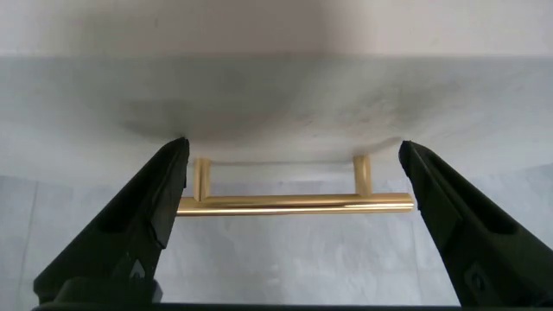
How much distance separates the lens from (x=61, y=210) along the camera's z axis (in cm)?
59.3

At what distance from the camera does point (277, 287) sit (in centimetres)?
55.3

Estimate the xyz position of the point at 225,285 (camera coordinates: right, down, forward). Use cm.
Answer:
(-9.6, 25.9, 55.8)

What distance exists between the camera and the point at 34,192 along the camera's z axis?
0.602 m

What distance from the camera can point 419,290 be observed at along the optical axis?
54.6cm

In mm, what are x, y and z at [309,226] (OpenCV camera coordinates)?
(72, 146, 576)

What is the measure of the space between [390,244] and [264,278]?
262 mm

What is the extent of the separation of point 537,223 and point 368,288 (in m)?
0.381

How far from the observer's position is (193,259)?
0.568 metres

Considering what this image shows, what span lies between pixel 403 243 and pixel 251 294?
1.056ft

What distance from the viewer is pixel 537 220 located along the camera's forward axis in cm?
57.9

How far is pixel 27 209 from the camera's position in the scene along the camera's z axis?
59.4cm

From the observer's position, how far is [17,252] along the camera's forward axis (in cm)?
57.3

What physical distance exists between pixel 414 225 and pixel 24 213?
0.816 metres

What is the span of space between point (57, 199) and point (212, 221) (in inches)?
13.39

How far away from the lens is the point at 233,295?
21.76 inches

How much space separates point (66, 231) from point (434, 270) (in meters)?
0.754

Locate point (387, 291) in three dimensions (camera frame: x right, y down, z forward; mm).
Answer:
(221, 266, 546)
